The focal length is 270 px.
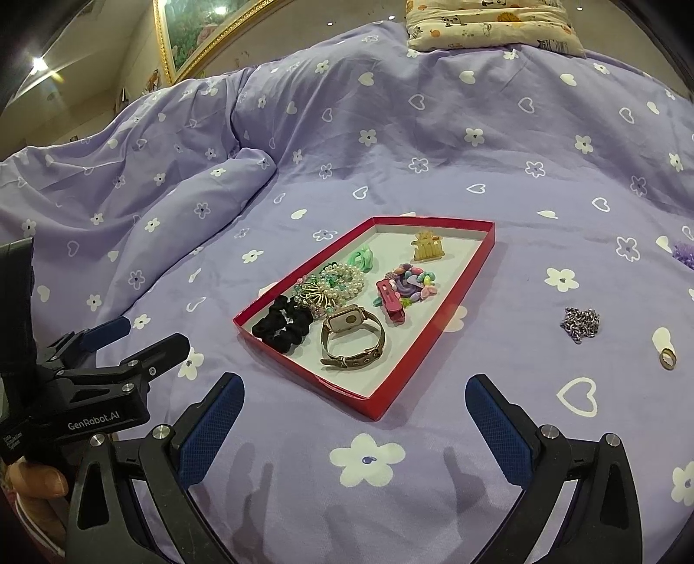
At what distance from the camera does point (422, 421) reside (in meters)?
0.161

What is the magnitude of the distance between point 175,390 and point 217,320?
4.58 inches

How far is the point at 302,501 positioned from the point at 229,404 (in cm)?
8.5

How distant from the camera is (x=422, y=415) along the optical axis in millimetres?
165

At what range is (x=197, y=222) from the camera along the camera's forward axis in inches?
23.03

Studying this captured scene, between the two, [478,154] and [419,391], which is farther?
[478,154]

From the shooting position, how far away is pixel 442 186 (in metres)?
0.456

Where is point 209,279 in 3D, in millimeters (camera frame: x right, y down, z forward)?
(-270, -34, 451)

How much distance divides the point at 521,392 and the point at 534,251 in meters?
0.204

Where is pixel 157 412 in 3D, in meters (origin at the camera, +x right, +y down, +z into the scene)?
(-0.226, 0.133, 0.227)

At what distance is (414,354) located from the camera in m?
0.189

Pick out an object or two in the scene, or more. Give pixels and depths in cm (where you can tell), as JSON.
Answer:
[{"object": "gold ring", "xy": [668, 359]}, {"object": "red tray", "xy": [422, 345], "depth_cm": 19.8}, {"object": "pearl bracelet", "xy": [342, 280]}, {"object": "watch", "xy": [354, 336], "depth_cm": 25.6}, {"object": "patterned cream pillow", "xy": [490, 26]}, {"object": "pink clip", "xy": [390, 301], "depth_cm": 26.0}]

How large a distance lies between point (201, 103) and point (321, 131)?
0.538m

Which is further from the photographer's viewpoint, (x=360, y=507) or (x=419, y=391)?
(x=419, y=391)

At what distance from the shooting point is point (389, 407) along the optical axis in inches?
6.99

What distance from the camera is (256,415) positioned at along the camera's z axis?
0.191m

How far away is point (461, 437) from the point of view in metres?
0.141

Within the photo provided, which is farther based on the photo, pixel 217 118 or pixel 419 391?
pixel 217 118
